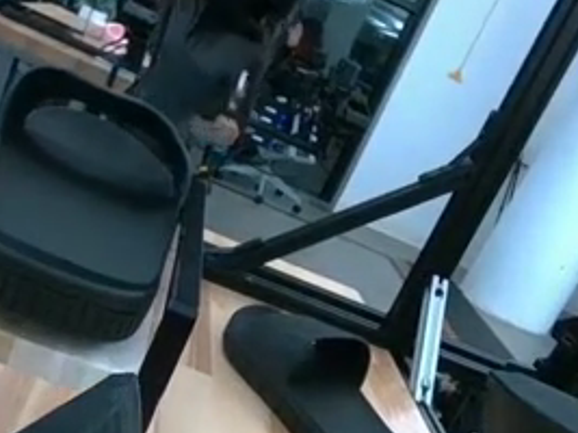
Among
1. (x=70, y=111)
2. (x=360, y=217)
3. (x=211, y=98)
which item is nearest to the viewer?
(x=70, y=111)

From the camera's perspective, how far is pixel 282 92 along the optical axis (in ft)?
8.876

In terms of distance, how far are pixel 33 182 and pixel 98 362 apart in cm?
10.1

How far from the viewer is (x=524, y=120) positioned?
78.9 centimetres

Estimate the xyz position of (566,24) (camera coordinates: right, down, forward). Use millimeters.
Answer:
(286, -197, 766)

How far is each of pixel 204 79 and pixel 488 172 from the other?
1.528 feet

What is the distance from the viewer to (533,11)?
4.858m

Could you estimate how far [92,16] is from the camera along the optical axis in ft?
8.518

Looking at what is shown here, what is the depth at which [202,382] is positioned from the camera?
573 mm

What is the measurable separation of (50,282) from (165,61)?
0.717 feet

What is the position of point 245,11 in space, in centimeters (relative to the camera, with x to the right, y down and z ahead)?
(-2.6, -11.7, 41.7)

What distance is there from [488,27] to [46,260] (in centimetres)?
510.4

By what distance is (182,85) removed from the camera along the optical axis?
0.419 metres

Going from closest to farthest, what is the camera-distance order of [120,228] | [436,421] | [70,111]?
[120,228]
[70,111]
[436,421]

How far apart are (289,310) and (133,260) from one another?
55.8 centimetres

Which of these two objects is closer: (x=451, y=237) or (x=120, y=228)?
(x=120, y=228)

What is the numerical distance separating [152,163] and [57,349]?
0.453 feet

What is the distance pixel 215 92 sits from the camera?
0.433 meters

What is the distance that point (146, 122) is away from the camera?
357mm

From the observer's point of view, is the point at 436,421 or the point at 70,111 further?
the point at 436,421

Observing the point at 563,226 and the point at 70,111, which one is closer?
the point at 70,111

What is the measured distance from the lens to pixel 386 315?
875 mm

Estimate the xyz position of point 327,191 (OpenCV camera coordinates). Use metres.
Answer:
(0.281, -0.178, 5.397)
